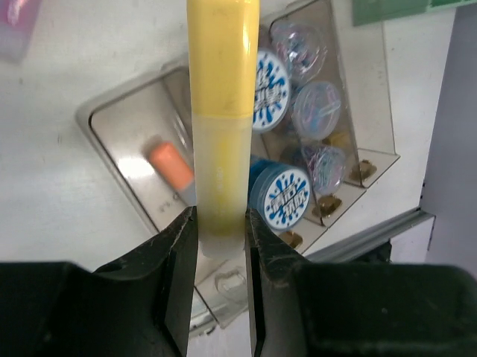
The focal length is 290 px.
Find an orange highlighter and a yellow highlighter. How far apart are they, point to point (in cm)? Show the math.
Orange highlighter: pixel (166, 159), depth ≈ 25.3 cm
Yellow highlighter: pixel (222, 25), depth ≈ 9.5 cm
Offset in the image plane ≈ 6.3 cm
Depth offset = 25.3 − 9.5 = 15.8 cm
Distance = √(offset in the image plane² + depth offset²) = √(6.3² + 15.8²) = 17.0 cm
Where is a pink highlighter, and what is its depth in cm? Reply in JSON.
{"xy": [19, 14], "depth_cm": 19.1}
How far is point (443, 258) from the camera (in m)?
0.692
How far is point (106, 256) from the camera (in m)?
0.266
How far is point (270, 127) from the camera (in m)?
0.243
